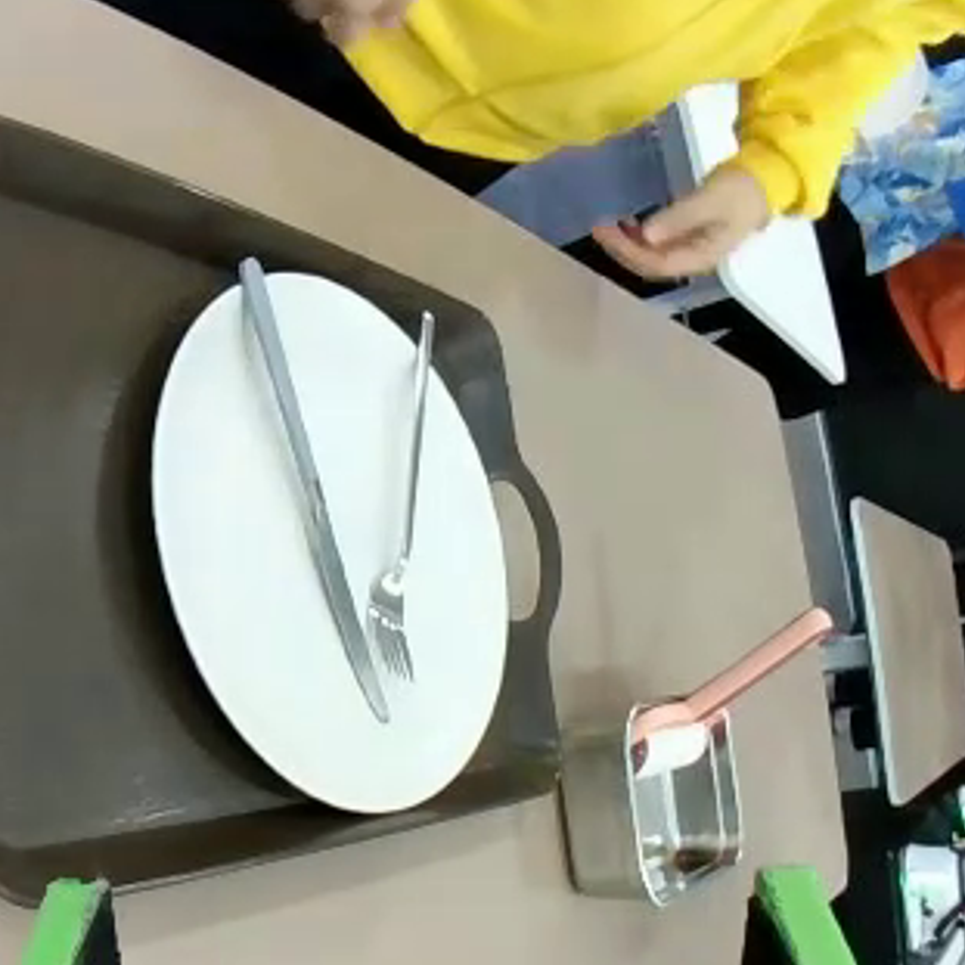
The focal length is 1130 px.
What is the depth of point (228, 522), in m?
0.466
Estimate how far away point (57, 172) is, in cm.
40.8
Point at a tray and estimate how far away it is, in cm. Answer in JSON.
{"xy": [69, 262], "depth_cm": 43.4}
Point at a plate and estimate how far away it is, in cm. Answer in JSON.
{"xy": [243, 581], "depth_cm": 46.7}
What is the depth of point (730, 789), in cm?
79.1
